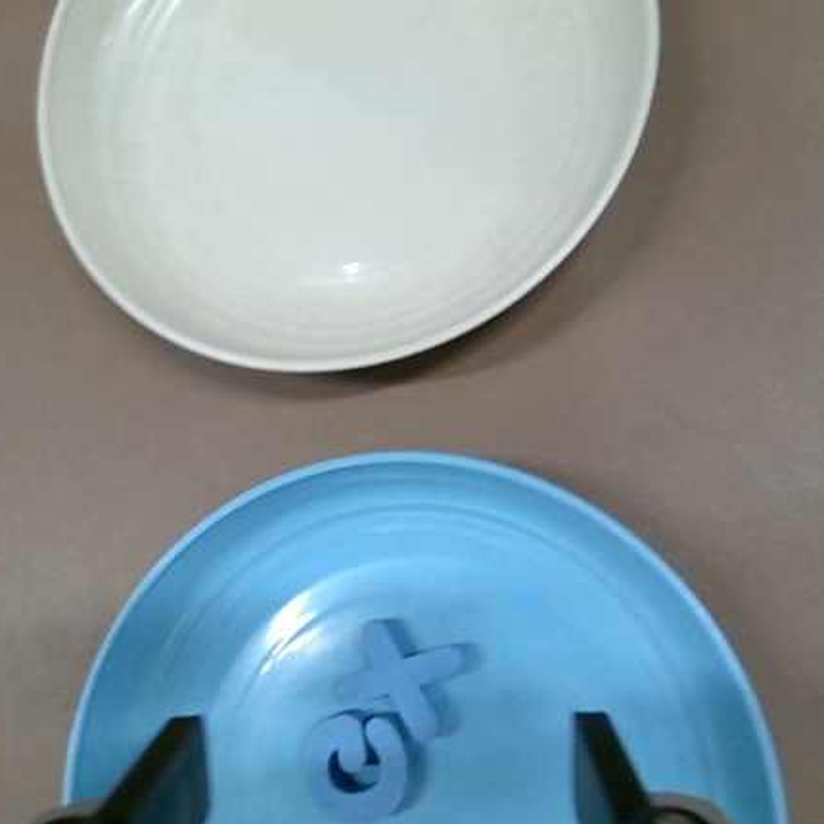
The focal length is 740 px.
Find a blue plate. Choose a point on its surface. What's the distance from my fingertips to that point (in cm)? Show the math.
Where the fingertips would meet: at (390, 733), depth ≈ 16.4 cm
Blue plate: at (386, 631), depth ≈ 22.0 cm
Forward = object depth - fingertip depth = 22.0 - 16.4 = 5.6 cm
Right of the fingertips ≈ -0.5 cm
Down from the fingertips ≈ -1.0 cm
Total distance = √(forward² + right² + down²) = √(5.6² + (-0.5)² + (-1.0)²) = 5.7 cm
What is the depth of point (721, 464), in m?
0.218
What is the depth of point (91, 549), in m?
0.254
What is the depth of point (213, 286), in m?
0.256
